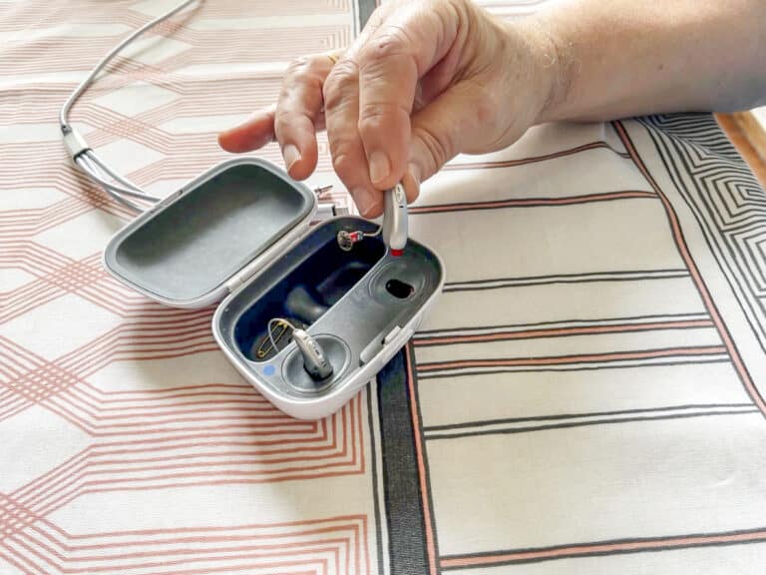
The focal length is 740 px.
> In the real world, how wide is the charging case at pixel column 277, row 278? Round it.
8 cm
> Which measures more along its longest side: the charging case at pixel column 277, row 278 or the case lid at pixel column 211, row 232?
the charging case
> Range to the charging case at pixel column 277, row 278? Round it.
29 cm
